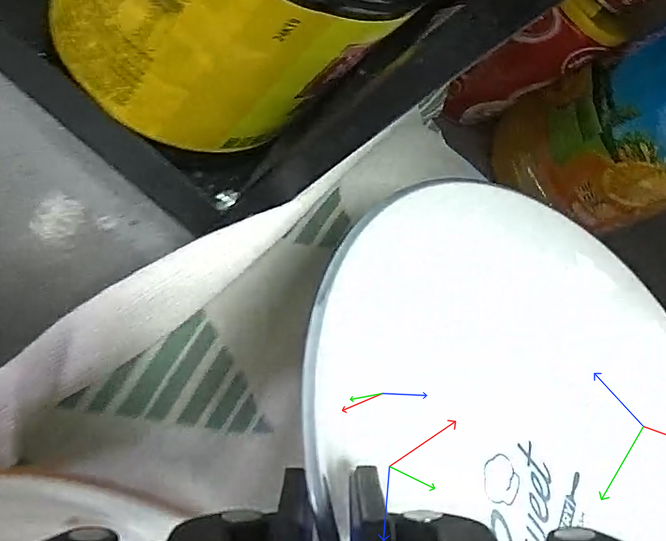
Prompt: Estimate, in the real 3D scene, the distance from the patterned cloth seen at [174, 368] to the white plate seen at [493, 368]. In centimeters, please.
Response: The Euclidean distance from the patterned cloth seen at [174, 368] to the white plate seen at [493, 368] measures 9.9 centimetres.

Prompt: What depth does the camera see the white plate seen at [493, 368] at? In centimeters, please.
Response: The depth of the white plate seen at [493, 368] is 21.2 centimetres.

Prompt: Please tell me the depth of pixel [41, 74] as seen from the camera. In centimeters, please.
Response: The z-distance from the camera to pixel [41, 74] is 20.0 centimetres.

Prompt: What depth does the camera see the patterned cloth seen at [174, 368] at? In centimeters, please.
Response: In this image, the depth of the patterned cloth seen at [174, 368] is roughly 21.0 centimetres.

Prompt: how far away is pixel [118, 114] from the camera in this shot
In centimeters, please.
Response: The depth of pixel [118, 114] is 19.7 centimetres.

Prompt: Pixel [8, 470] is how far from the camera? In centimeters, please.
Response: Looking through the camera, pixel [8, 470] is about 14.6 centimetres away.

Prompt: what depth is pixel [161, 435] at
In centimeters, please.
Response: Pixel [161, 435] lies at roughly 20.1 centimetres from the camera.

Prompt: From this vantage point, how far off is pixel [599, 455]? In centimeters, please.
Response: From the look of it, pixel [599, 455] is 22.2 centimetres from the camera.

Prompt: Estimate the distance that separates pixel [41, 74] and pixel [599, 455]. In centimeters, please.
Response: As the crow flies, pixel [41, 74] to pixel [599, 455] is 22.1 centimetres.

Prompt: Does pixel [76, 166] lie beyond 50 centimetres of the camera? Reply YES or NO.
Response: NO.

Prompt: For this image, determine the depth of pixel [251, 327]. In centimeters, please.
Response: The camera's distance to pixel [251, 327] comes out to 23.0 centimetres.

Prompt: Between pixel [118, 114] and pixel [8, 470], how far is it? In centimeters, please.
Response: From pixel [8, 470] to pixel [118, 114] it is 10.6 centimetres.

